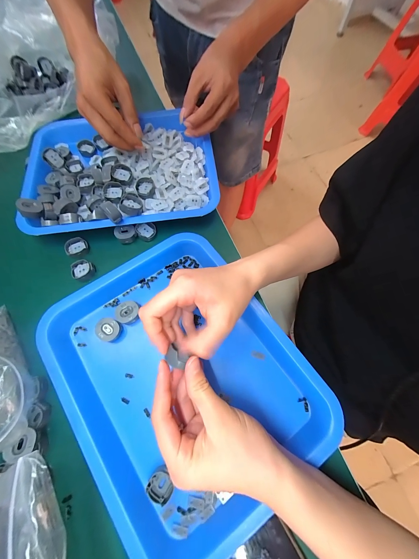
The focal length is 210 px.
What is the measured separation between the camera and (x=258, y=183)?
1052mm

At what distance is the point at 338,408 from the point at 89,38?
0.512 meters

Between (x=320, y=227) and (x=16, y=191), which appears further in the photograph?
(x=16, y=191)

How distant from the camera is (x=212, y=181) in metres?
0.319

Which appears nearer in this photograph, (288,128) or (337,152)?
(337,152)

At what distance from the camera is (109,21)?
1.363ft

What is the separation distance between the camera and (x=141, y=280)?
0.932 ft

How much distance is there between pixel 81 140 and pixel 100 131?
114 millimetres

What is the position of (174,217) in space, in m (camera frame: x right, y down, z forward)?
(-0.048, -0.084, 0.292)

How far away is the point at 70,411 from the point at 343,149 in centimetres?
180.5

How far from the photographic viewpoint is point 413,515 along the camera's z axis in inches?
27.31

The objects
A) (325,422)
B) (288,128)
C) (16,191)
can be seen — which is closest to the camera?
(325,422)

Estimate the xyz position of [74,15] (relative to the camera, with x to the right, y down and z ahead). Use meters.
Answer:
(-0.164, -0.319, 0.260)

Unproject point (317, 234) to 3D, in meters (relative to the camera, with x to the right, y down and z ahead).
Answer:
(0.143, -0.060, 0.284)

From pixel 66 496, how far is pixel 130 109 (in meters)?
0.461

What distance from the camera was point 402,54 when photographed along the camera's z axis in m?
1.612

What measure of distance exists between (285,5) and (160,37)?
380 millimetres

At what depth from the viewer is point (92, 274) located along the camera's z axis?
293 mm

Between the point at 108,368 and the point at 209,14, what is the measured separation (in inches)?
25.25

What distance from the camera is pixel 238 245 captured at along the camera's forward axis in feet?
3.792

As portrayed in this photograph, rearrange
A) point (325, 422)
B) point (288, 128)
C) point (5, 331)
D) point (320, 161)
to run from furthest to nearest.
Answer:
1. point (288, 128)
2. point (320, 161)
3. point (5, 331)
4. point (325, 422)

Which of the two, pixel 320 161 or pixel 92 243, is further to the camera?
pixel 320 161

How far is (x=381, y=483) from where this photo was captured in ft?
2.561
